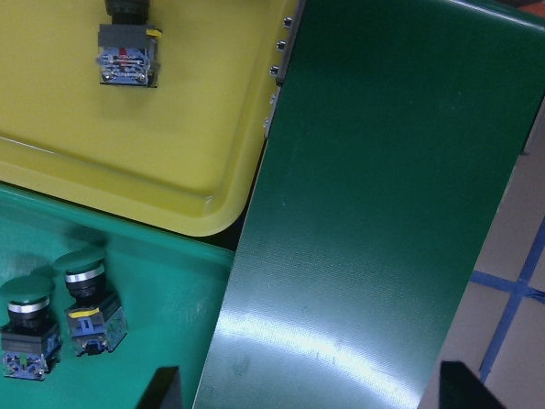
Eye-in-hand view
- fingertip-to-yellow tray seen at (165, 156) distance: 8.8 inches
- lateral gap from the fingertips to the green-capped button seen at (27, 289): 8.0 inches to the left
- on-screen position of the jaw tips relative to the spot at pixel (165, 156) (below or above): below
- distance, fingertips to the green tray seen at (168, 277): 8.4 inches
